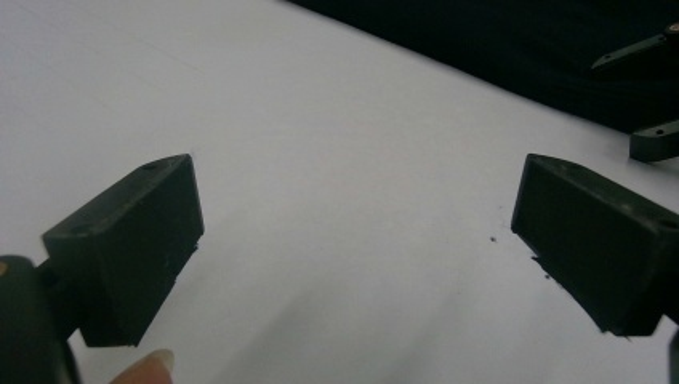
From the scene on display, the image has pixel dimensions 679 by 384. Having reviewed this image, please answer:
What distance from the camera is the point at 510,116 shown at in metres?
0.22

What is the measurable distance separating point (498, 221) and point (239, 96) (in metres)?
0.16

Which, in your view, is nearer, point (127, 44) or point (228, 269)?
point (228, 269)

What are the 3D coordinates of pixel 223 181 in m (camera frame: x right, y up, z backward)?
(-0.053, 0.005, -0.158)

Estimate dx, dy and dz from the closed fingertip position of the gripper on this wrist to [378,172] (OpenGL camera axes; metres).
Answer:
(0.015, 0.005, -0.065)

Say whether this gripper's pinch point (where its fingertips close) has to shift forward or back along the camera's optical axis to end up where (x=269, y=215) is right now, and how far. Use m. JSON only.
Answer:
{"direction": "forward", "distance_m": 0.040}

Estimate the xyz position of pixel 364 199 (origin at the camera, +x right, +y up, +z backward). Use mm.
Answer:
(11, -3, -159)

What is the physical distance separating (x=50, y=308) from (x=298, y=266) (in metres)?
0.09

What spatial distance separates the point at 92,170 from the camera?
155 mm

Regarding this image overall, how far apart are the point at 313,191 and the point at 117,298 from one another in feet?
0.34

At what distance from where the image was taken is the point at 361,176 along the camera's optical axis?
0.17 meters

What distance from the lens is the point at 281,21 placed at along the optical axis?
0.29 metres

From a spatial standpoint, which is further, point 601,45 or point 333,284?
point 601,45

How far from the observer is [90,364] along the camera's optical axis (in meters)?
0.09

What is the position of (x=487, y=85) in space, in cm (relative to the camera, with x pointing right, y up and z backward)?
(10.5, 7.6, -24.7)

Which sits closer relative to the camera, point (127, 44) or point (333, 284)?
point (333, 284)

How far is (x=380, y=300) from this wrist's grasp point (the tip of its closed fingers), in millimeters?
48

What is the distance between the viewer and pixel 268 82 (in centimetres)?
22.0

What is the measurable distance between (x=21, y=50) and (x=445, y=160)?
0.886ft

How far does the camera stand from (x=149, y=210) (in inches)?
2.77

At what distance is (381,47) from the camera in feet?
0.89

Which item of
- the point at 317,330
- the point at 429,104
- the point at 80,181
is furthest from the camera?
the point at 429,104

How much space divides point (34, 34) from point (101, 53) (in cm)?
5.4

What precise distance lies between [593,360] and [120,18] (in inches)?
13.80

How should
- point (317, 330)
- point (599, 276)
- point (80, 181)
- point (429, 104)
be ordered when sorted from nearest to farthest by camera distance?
point (599, 276) < point (317, 330) < point (80, 181) < point (429, 104)

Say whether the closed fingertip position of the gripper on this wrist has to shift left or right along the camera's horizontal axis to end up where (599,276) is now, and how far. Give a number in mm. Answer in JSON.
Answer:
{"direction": "right", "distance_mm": 47}

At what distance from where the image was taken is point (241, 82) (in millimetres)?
216
